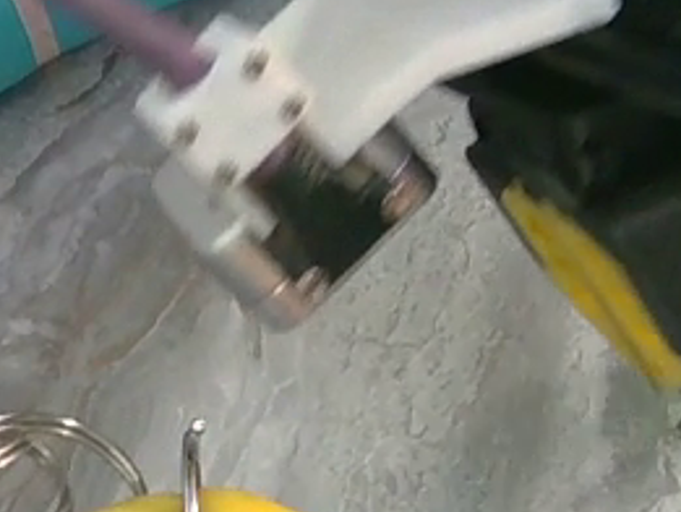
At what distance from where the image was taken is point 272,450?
0.941ft

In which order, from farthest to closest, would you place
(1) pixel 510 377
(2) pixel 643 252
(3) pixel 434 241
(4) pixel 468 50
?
1. (3) pixel 434 241
2. (1) pixel 510 377
3. (2) pixel 643 252
4. (4) pixel 468 50

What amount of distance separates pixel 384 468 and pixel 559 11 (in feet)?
0.496

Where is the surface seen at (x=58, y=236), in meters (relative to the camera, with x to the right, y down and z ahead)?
(-0.092, -0.006, 0.328)

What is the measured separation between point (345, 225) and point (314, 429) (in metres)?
0.132

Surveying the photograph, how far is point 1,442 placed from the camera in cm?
29.0

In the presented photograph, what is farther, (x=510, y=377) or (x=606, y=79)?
(x=510, y=377)

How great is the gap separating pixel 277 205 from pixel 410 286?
15.4 centimetres

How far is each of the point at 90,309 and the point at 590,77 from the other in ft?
0.618

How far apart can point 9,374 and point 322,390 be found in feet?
0.308

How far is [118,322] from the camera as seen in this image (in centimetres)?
30.9

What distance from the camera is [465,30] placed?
16.4cm

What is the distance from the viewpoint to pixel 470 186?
330 mm

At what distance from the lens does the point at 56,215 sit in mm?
332

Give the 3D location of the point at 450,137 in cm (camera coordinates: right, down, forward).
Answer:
(3.5, -3.9, 34.1)

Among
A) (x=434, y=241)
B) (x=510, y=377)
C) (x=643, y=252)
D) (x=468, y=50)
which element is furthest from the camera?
(x=434, y=241)

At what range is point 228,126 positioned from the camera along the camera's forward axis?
15.8 cm

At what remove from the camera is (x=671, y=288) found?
195 millimetres

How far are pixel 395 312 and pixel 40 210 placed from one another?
12.2 cm

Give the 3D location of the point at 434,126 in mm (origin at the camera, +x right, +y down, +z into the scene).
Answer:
(30, -43, 343)

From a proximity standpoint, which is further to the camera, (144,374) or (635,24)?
(144,374)

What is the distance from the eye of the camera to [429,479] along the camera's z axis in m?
0.281
